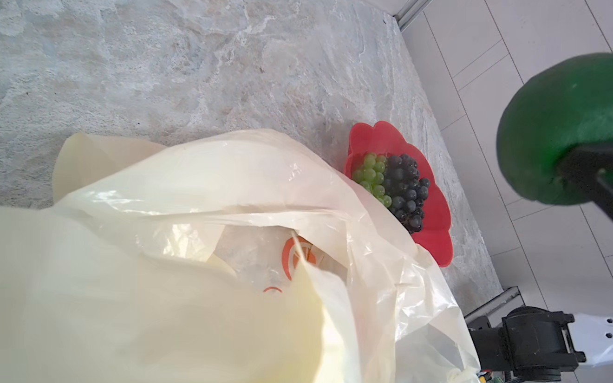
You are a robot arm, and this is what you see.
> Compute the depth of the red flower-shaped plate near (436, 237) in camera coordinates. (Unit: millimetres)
About 543 millimetres.
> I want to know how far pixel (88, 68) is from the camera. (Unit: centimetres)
It's roughly 32.2 centimetres from the lens.
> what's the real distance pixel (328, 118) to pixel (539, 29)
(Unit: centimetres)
Estimated: 55.0 centimetres.
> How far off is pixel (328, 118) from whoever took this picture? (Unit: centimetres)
53.0 centimetres from the camera.
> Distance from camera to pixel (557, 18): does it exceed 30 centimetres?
Yes
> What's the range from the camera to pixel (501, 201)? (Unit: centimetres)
It's 76.9 centimetres away.
